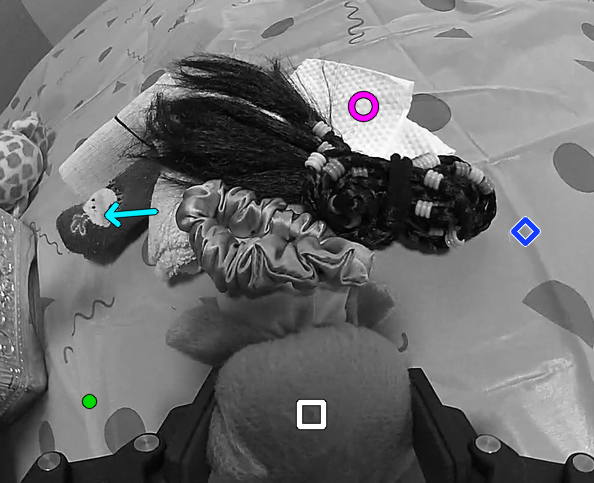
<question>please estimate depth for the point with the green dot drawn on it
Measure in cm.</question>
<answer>17.3 cm</answer>
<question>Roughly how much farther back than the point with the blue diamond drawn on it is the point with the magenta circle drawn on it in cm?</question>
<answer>4.3 cm</answer>
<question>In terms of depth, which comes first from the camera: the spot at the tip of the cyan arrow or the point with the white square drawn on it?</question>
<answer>the point with the white square drawn on it</answer>
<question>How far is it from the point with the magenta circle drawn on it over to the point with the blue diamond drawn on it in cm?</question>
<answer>10.4 cm</answer>
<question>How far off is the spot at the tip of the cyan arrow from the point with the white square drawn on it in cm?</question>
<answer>18.3 cm</answer>
